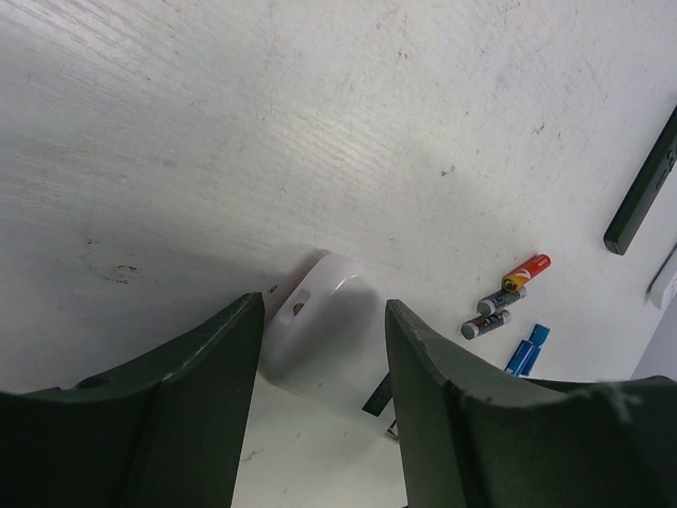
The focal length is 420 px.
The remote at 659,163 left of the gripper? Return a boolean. False
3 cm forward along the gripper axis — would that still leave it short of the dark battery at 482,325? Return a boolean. True
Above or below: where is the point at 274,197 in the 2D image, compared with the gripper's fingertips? Above
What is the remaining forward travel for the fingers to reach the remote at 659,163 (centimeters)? 21.0
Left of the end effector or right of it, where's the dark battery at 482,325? right
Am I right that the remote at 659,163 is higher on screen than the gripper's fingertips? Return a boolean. True
